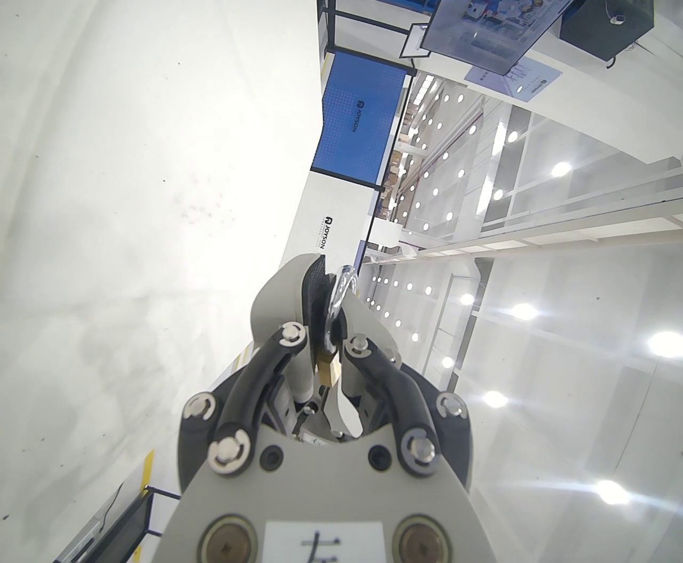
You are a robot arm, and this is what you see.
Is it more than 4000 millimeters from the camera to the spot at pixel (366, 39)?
no
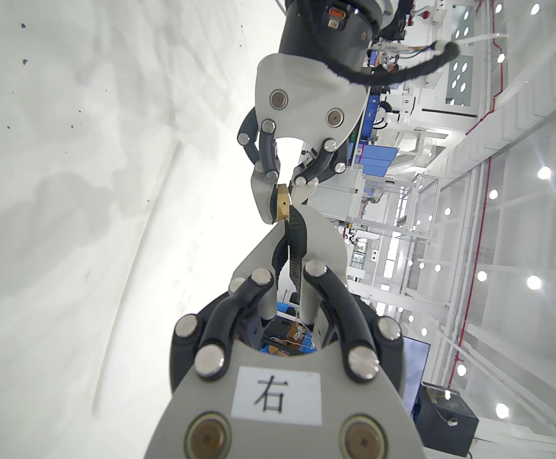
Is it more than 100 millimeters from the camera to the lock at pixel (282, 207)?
yes
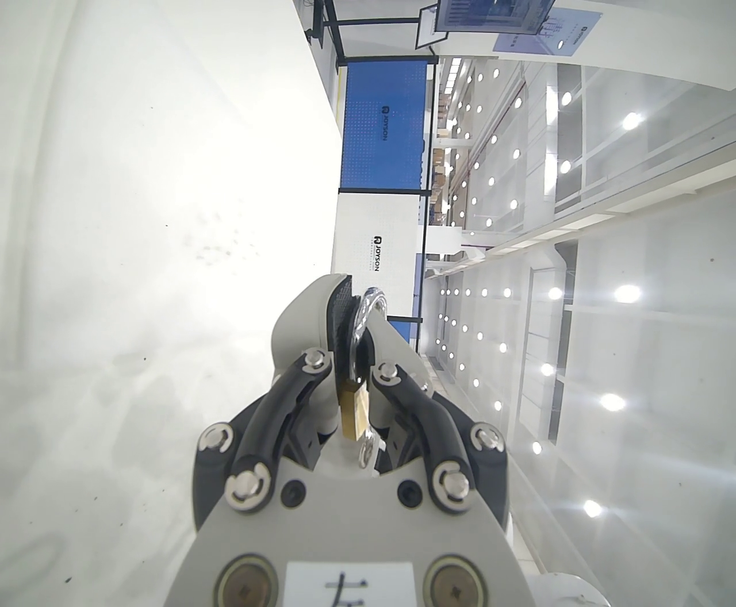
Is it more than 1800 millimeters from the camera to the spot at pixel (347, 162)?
yes
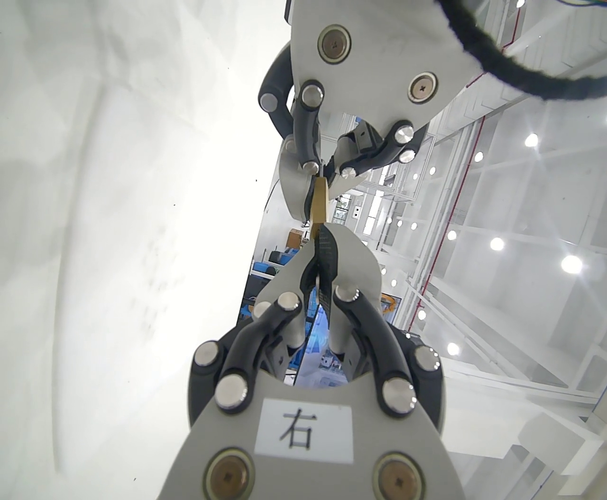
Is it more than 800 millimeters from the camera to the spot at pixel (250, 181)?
no
